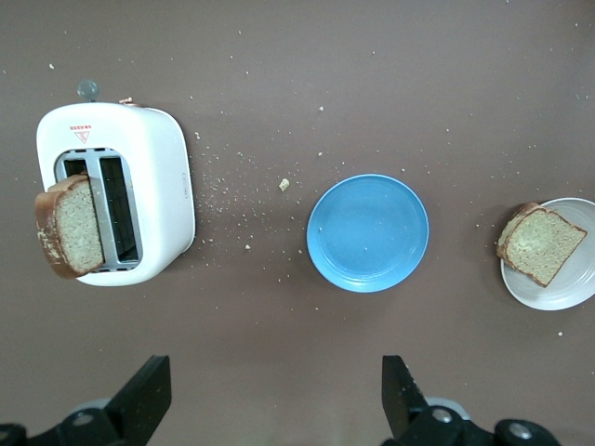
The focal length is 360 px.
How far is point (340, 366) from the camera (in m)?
0.664
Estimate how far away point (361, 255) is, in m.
0.608
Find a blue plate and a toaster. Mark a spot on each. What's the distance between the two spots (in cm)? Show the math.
Blue plate: at (368, 228), depth ≈ 59.6 cm
Toaster: at (128, 148), depth ≈ 41.1 cm
Offset in the image plane ≈ 32.3 cm
Depth offset = 59.6 - 41.1 = 18.5 cm
Total distance = sqrt(offset in the image plane^2 + depth offset^2) = sqrt(32.3^2 + 18.5^2) = 37.2 cm
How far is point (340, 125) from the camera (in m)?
0.564
